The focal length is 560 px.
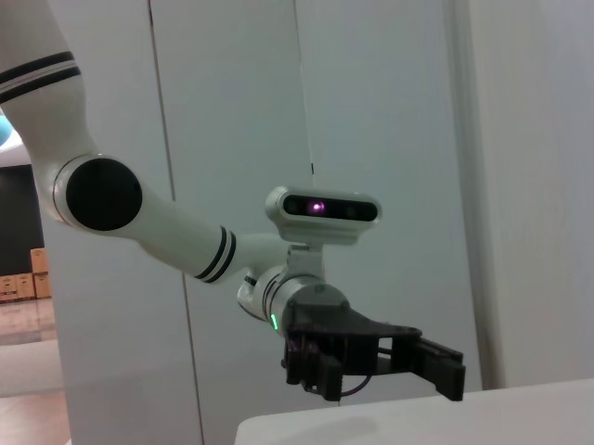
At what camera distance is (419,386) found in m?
1.358

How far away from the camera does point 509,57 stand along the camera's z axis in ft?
3.615

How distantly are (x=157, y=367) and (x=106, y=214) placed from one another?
1.055m

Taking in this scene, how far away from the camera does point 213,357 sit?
1.403 m

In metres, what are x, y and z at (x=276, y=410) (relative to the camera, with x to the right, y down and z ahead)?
(-0.068, 0.462, 1.404)

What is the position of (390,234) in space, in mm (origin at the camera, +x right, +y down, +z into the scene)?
(209, 22, 1351)

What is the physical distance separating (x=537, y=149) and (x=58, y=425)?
2529 mm

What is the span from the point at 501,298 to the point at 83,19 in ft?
3.869

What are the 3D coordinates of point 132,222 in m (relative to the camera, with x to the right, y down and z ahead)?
(-0.140, -0.002, 0.462)

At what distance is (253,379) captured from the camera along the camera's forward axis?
140.2cm

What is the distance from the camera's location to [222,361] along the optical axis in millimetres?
1403

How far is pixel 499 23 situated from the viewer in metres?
1.125

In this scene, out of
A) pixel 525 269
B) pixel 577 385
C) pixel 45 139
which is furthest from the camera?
pixel 525 269

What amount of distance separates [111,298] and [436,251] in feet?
2.634

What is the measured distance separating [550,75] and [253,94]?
2.222ft

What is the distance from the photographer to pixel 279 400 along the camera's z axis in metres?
1.400

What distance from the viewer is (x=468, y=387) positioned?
1.352m

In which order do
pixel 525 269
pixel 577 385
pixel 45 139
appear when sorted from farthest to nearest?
pixel 525 269, pixel 577 385, pixel 45 139

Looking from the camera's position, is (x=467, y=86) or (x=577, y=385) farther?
(x=467, y=86)

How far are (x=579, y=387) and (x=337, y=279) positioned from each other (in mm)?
674

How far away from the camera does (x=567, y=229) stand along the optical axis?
0.964m

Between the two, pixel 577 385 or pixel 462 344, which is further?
pixel 462 344

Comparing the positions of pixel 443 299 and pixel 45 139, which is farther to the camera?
pixel 443 299
